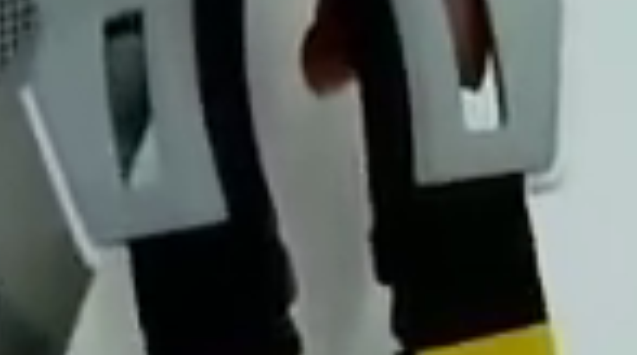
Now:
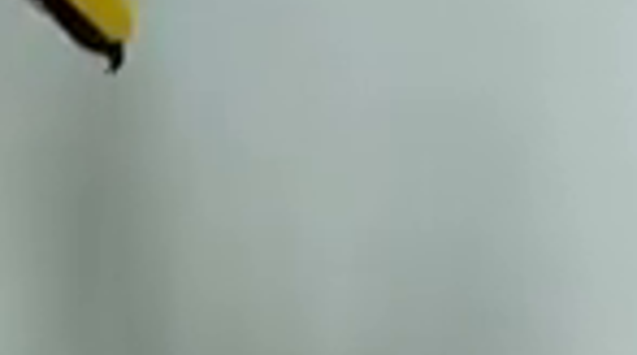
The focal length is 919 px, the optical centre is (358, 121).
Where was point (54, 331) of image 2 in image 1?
out of view
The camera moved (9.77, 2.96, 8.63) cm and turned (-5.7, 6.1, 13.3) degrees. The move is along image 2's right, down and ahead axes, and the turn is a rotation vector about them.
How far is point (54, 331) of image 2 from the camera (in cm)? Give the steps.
Match in image 1: out of view, so can't triangulate
Depth by eye ~ 15.3 cm
